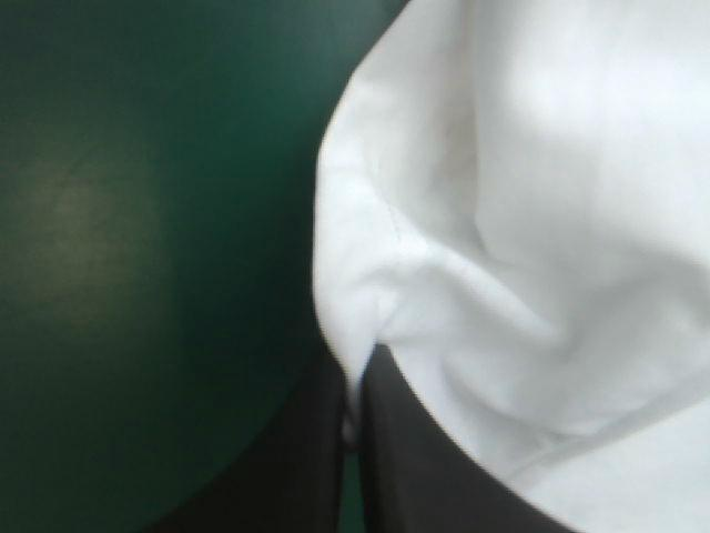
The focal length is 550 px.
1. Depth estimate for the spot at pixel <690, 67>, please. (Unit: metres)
0.131 m
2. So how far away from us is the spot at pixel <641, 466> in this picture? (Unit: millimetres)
147 mm
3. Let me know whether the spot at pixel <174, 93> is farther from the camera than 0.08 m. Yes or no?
Yes
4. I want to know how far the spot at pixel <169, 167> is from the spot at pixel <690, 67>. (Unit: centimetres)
12.6 cm
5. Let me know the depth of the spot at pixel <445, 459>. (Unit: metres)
0.075 m
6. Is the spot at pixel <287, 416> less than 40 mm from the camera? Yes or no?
No
